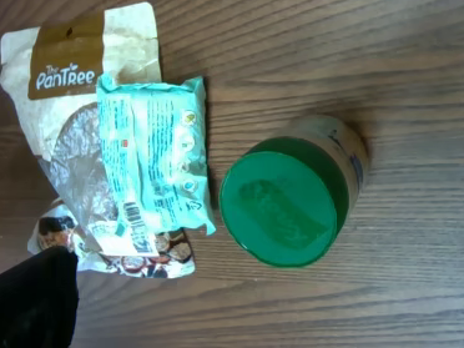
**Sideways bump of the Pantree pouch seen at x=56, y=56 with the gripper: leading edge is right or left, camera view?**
left

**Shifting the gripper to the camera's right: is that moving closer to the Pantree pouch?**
no

